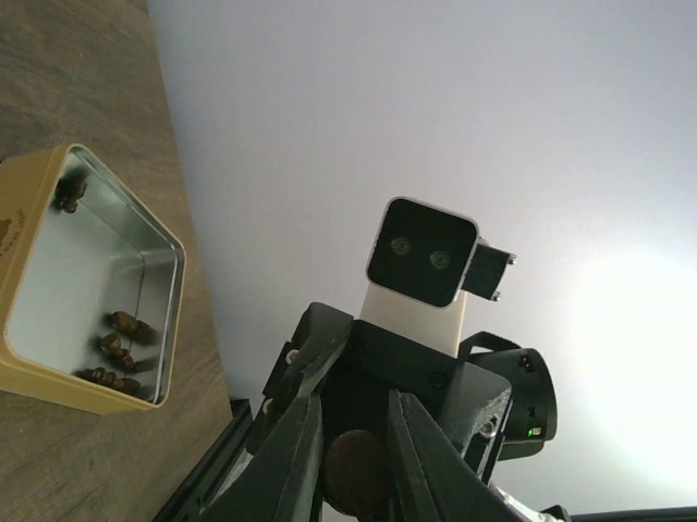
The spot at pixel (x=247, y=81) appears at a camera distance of 0.662 m.
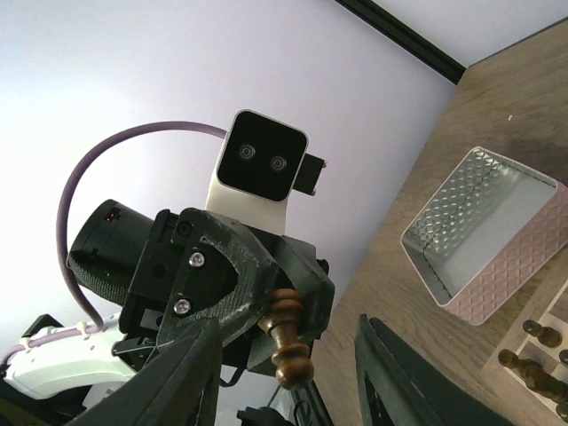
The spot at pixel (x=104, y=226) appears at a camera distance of 0.227 m.
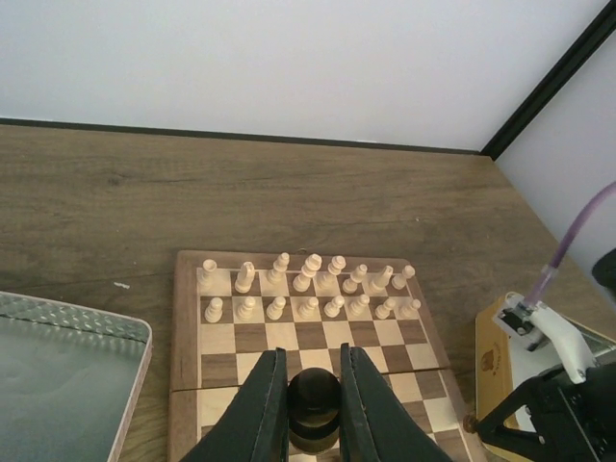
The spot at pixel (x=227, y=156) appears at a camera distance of 0.544 m.
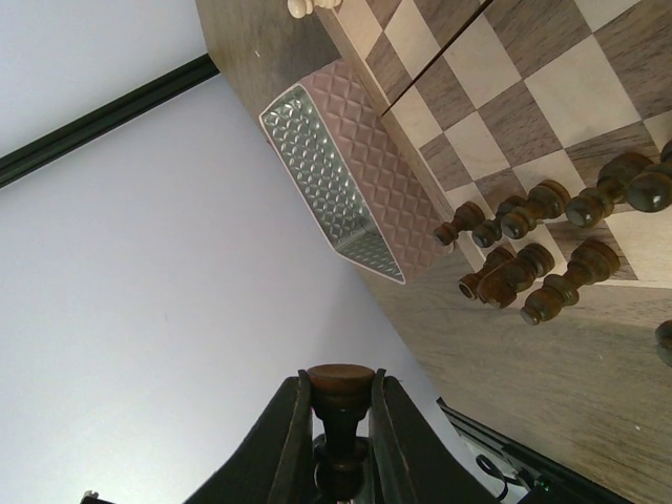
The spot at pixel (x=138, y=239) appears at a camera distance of 0.689 m.
